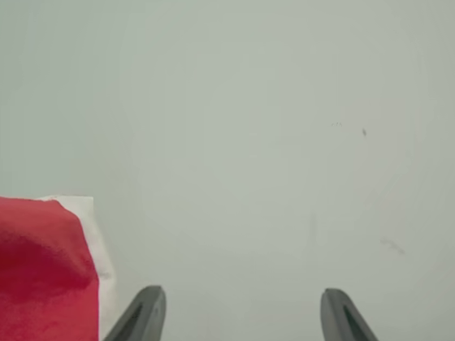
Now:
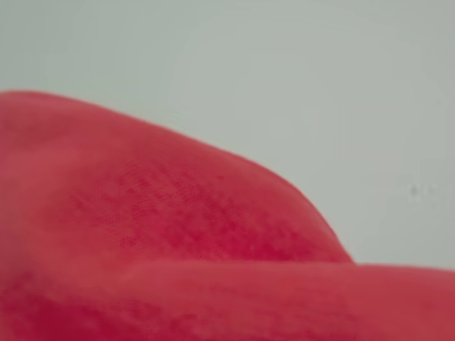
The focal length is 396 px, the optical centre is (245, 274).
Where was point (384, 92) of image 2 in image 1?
[280, 45]
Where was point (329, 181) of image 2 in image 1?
[248, 138]
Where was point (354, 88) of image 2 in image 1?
[252, 46]
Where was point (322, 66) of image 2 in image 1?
[219, 31]
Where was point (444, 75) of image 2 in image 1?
[328, 20]
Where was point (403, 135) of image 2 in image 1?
[304, 82]
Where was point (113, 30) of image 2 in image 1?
[8, 31]
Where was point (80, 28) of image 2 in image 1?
out of view
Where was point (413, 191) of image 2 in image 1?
[325, 131]
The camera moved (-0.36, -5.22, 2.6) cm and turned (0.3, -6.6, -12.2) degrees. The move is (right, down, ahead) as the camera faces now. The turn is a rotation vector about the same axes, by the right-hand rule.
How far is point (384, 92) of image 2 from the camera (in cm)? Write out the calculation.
Match in image 1: (280, 45)
Lens distortion: small
Corrected for the turn = (280, 45) rotated by (-0.3, 6.6, 12.2) degrees = (375, 60)
Parallax in y = 60 − 92 = -32 px
Pixels from centre = 60 − 274 = -214 px
Depth = (focal length × move down − pixels from centre × move ahead) / parallax = (396 × (-5.22) − (-214) × 2.6) / (-32) = (-2067.12 − (-556.4)) / (-32) = -1510.72 / (-32) = 47.2 cm
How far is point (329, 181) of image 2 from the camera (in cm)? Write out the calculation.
Match in image 1: (248, 138)
Lens distortion: small
Corrected for the turn = (248, 138) rotated by (-0.3, 6.6, 12.2) degrees = (322, 147)
Parallax in y = 147 − 181 = -34 px
Pixels from centre = 147 − 274 = -127 px
Depth = (focal length × move down − pixels from centre × move ahead) / parallax = (396 × (-5.22) − (-127) × 2.6) / (-34) = (-2067.12 − (-330.2)) / (-34) = -1736.92 / (-34) = 51.1 cm
